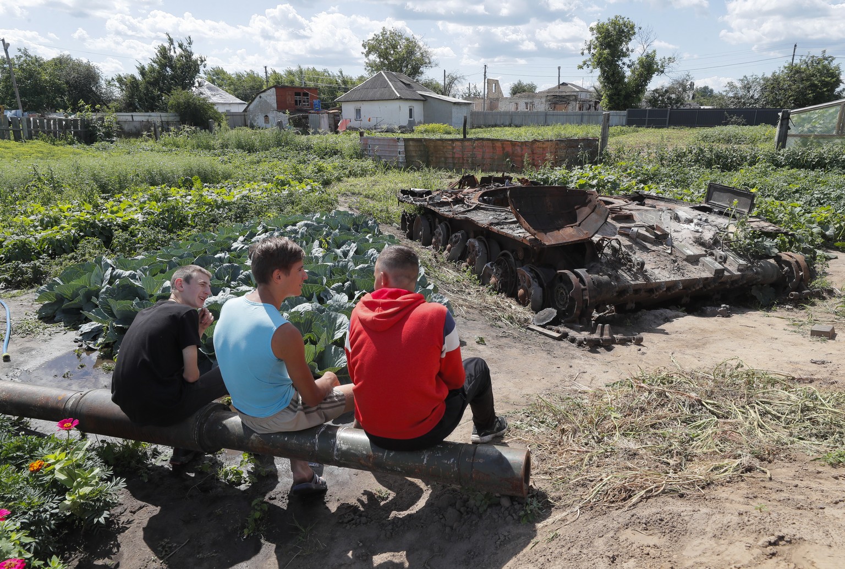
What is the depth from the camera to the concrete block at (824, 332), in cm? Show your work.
Edges: (810, 332), (836, 334)
True size across the line of sight ≈ 28.9 cm
Apparent size = sqrt((836 - 810)^2 + (334 - 332)^2) = 26 px
Focal length ≈ 550 px
Distance from the camera = focal length * true size / apparent size = 550 * 28.9 / 26 = 611.3 cm
